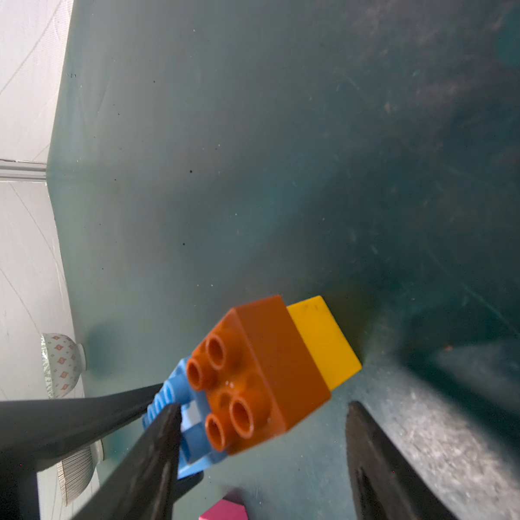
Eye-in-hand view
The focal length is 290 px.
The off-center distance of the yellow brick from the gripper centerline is 27 millimeters to the right.
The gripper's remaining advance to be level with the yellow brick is 26 millimeters.
